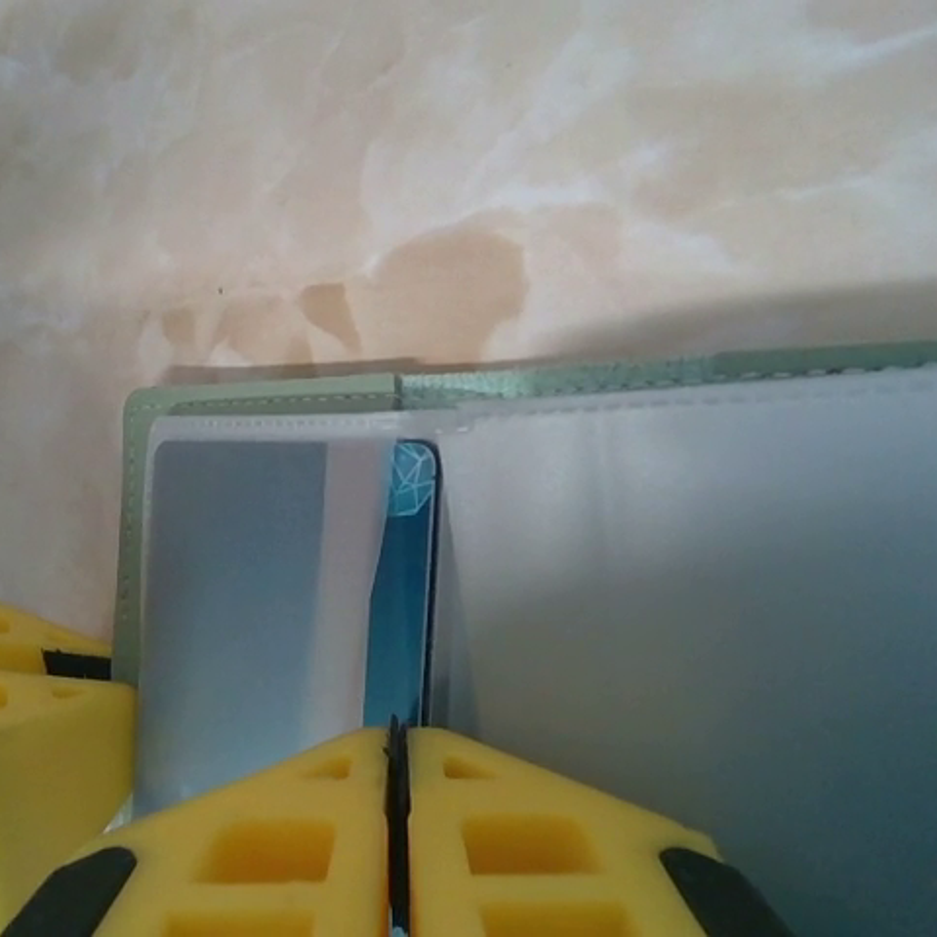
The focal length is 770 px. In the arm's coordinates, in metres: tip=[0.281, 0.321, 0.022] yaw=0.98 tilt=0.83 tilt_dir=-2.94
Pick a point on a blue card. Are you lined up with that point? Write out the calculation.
Blue card: at (410, 588)
Where the gripper would land if lowered vertically: (435, 754)
Offset right in the picture ≈ -0.003 m
Offset up in the picture ≈ 0.022 m
Picture right, in the arm's axes = (cos(yaw), sin(yaw)) = (cos(0.98), sin(0.98)) = (0.557, 0.830)
Picture up, in the arm's axes = (-sin(yaw), cos(yaw)) = (-0.830, 0.557)
Move = offset right × picture right + offset up × picture up = -0.003 × (0.557, 0.830) + 0.022 × (-0.830, 0.557) = (-0.020, 0.010) m
Goal = tip + move = (0.281, 0.321) + (-0.020, 0.010) = (0.261, 0.331) m
Length of the move = √((-0.020)² + 0.010²) = 0.022 m
Lined up (within 0.02 m)? 0.022 ≥ 0.02, so no
